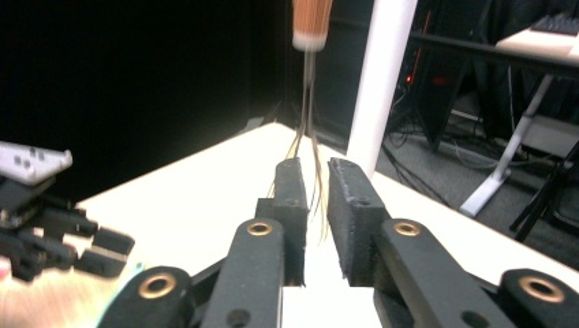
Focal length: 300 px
estimated depth of the surface at column 82, row 70 (mm): 977
more distant of the surface at column 215, row 257 / the surface at column 275, row 96: surface at column 275, row 96
depth at the surface at column 469, row 40 (mm): 1278
camera depth of the surface at column 251, row 47 (mm): 1453
